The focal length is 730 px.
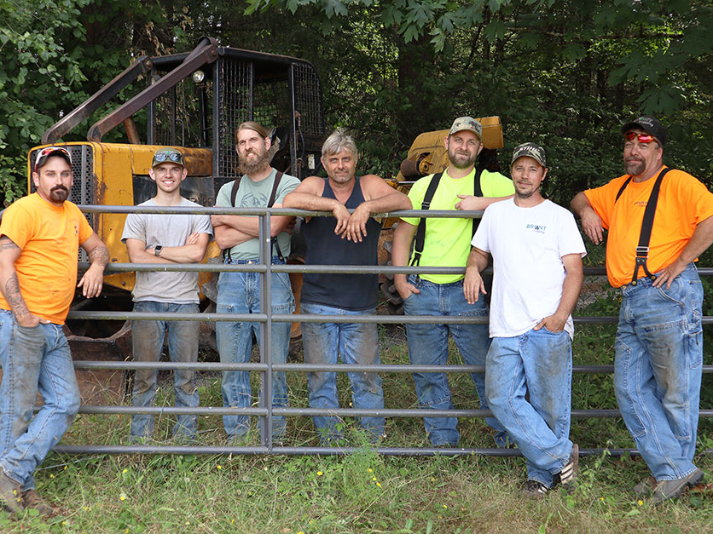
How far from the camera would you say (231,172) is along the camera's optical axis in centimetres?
725

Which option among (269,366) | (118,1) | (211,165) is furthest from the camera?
(118,1)

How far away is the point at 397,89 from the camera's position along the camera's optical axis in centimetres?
1425

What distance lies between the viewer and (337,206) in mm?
4132

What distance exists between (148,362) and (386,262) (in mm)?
4332

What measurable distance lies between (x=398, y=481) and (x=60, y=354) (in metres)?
1.96

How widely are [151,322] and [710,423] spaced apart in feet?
12.5

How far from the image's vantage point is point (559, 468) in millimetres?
3934

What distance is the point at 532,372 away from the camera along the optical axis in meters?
3.93

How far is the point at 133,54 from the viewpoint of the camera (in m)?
10.8

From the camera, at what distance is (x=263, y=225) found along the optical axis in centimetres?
423

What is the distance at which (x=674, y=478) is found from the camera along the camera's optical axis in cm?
393

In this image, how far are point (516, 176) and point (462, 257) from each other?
24.1 inches

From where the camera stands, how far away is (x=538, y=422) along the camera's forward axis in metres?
3.92

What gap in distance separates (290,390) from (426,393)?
1359mm

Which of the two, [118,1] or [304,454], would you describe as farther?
[118,1]

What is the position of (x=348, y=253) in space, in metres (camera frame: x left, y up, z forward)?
(0.05, 0.08, 4.41)

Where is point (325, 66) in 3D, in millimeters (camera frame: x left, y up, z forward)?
(565, 3639, 13341)

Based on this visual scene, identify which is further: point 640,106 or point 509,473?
point 640,106

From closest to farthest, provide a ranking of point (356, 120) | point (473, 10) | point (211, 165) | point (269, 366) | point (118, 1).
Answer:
point (269, 366), point (473, 10), point (211, 165), point (118, 1), point (356, 120)

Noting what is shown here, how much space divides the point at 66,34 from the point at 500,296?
8819 millimetres

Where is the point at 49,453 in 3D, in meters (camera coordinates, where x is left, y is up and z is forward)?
(1.76, -1.07, 4.21)

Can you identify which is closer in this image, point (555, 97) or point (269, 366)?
point (269, 366)
